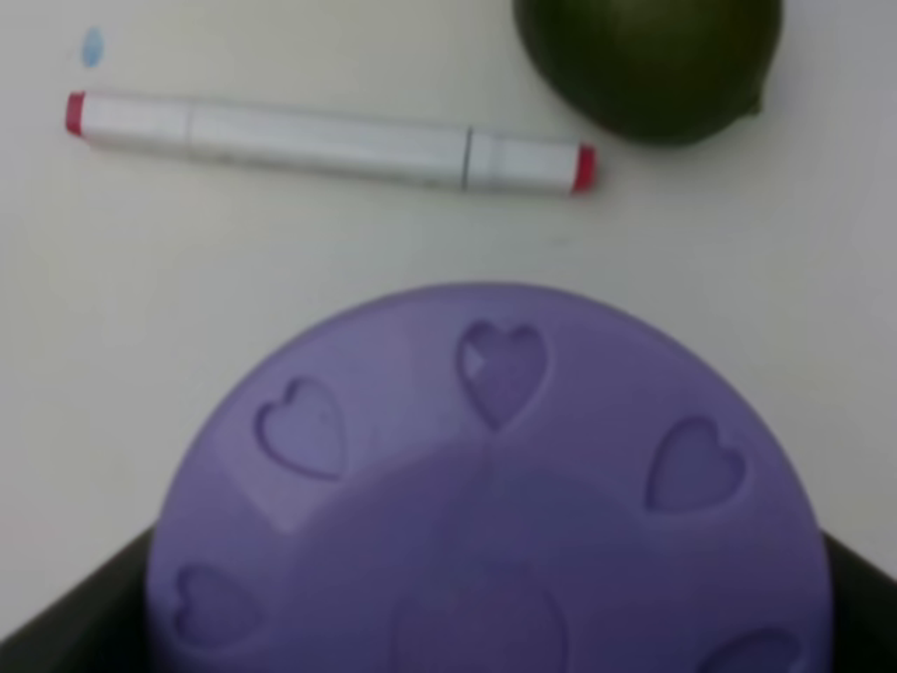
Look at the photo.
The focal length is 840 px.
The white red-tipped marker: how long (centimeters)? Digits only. 15.3
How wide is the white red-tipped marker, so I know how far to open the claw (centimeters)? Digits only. 1.6
